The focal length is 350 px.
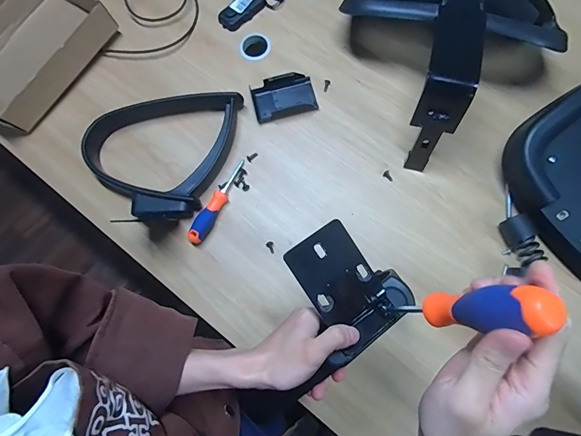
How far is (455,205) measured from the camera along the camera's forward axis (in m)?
0.665

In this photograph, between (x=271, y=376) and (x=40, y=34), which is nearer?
(x=271, y=376)

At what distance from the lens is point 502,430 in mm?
212

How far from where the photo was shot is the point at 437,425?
0.224m

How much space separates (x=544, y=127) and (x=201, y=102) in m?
0.634

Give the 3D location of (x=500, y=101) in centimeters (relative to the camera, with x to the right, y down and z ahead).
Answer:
(44.8, -24.7, 73.3)

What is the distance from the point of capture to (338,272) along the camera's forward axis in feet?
1.172

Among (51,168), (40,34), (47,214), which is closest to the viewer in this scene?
(51,168)

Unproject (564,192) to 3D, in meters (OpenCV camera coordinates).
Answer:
(0.470, -0.044, 0.587)

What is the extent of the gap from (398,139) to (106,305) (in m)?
0.580

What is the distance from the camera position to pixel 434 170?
68.5cm

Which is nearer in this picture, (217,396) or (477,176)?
(217,396)

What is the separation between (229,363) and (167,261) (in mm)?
371

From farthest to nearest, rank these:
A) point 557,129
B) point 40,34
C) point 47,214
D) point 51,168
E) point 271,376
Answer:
point 47,214 → point 40,34 → point 51,168 → point 557,129 → point 271,376

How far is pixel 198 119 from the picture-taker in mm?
738

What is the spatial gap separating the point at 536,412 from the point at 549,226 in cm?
49.6

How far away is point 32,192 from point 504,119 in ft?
6.031

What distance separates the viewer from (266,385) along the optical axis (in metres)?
0.343

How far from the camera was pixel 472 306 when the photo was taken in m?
0.239

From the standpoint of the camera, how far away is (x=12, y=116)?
28.80 inches

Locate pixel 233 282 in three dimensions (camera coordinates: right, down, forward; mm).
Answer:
(-104, 119, 654)

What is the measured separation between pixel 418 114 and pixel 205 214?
1.376 feet

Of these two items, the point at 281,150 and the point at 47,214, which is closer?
the point at 281,150
